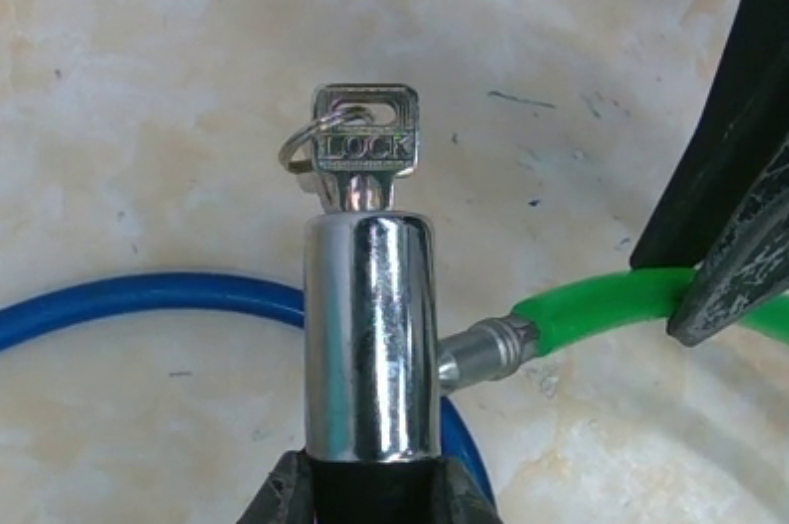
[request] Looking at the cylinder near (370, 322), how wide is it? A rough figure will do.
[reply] 2cm
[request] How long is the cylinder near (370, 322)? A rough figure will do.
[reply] 4cm
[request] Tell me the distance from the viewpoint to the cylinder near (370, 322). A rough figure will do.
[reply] 13cm
